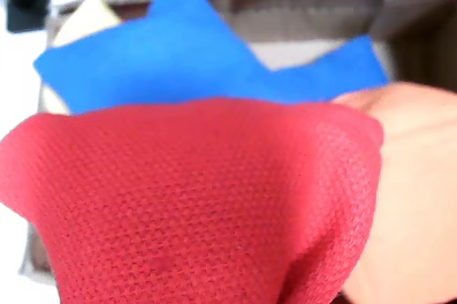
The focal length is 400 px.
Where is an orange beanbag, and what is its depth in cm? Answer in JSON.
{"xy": [441, 204], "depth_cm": 12.0}
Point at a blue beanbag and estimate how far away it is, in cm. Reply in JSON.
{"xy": [188, 47], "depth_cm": 16.1}
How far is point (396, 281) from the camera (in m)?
0.12
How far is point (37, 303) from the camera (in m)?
0.29
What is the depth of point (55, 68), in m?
0.17
